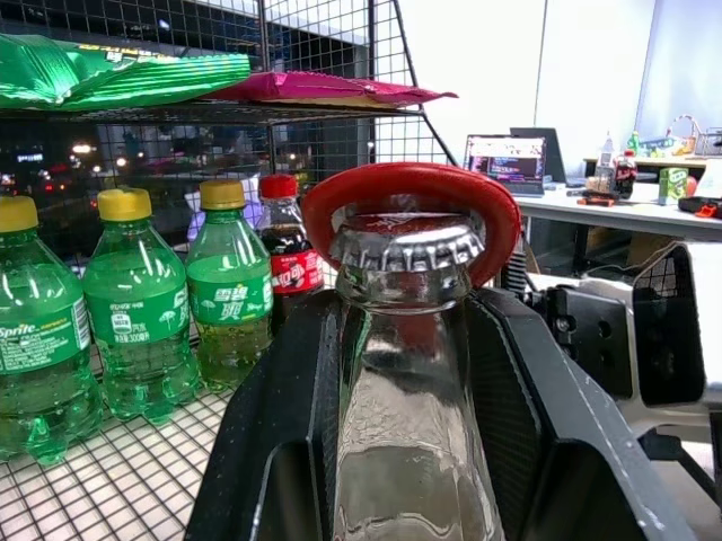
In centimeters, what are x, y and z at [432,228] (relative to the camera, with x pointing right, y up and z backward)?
(1.2, 0.8, -7.8)

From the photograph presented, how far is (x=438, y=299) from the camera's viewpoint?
0.260ft

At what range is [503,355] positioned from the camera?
7.1cm

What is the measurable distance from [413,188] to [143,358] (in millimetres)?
267

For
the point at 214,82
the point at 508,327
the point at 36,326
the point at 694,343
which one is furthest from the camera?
the point at 36,326

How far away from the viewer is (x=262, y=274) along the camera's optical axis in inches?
12.89

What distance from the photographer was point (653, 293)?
0.511 ft

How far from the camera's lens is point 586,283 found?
0.641ft

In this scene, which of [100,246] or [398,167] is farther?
[100,246]

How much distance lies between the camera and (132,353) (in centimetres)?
28.3

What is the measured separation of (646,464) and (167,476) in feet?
0.894

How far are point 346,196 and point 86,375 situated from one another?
0.888 ft

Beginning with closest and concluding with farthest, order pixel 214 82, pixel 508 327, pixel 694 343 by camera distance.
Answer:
pixel 508 327 < pixel 694 343 < pixel 214 82

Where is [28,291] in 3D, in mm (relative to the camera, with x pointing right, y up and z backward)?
(-189, -11, -245)

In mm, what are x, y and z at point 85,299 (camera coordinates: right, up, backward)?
(-175, -17, -274)

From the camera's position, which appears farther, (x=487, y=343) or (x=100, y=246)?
(x=100, y=246)

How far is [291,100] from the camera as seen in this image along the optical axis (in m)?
0.218

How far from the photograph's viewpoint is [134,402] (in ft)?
0.983

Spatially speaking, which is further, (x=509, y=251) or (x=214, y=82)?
(x=214, y=82)

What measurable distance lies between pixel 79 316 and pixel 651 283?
0.297m

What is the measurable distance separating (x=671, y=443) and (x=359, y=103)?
229mm

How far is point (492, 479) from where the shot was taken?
79 millimetres
